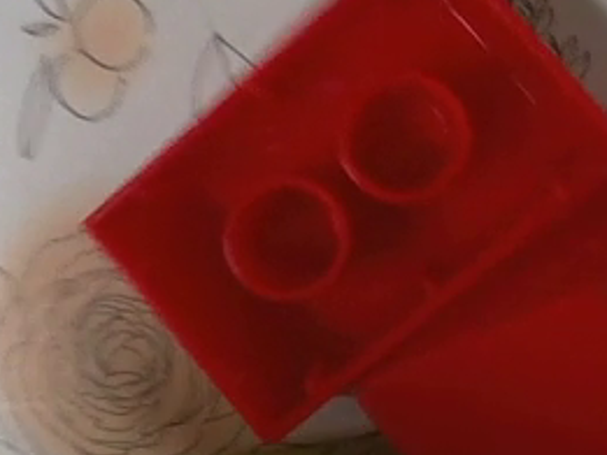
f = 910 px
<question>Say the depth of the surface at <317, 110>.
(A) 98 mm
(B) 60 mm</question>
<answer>A</answer>
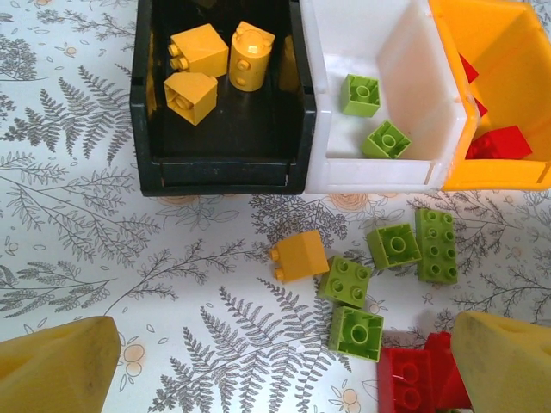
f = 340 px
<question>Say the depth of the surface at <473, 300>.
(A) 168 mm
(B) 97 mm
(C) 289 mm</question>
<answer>C</answer>
